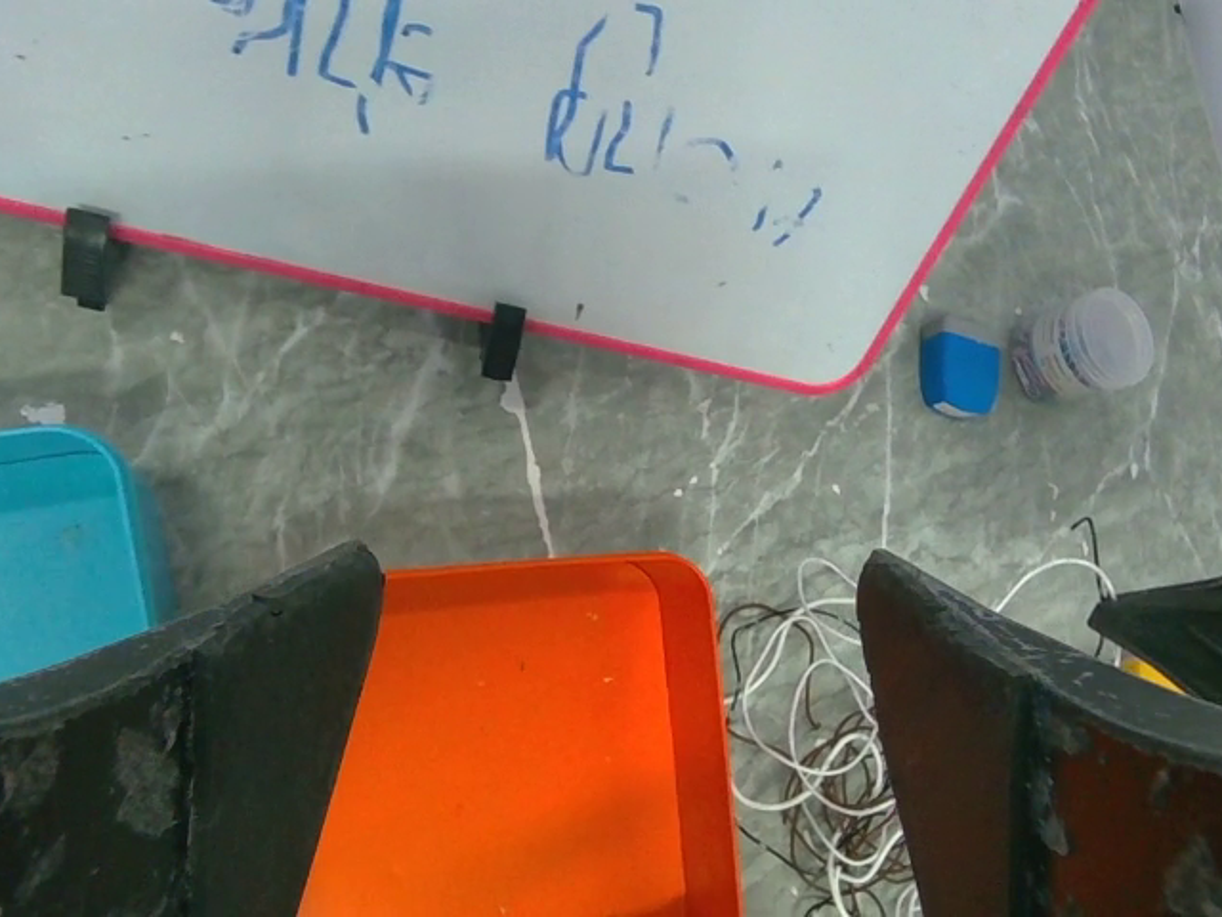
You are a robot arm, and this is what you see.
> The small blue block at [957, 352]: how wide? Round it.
The small blue block at [957, 352]: about 2 inches.
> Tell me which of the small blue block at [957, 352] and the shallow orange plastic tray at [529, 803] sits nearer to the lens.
It looks like the shallow orange plastic tray is nearer.
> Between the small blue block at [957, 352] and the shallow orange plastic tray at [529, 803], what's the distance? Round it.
roughly 13 inches
